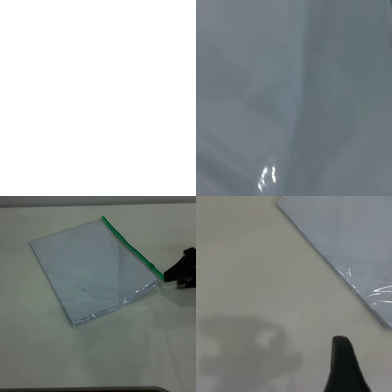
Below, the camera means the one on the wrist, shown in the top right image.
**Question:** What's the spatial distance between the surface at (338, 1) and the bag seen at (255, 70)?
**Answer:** about 5.5cm

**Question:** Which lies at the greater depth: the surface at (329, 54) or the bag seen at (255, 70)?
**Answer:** the bag seen at (255, 70)

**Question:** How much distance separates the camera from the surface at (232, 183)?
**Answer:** about 25.2cm

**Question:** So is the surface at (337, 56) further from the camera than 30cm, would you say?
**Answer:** no

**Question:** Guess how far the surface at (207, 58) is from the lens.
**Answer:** about 26.5cm

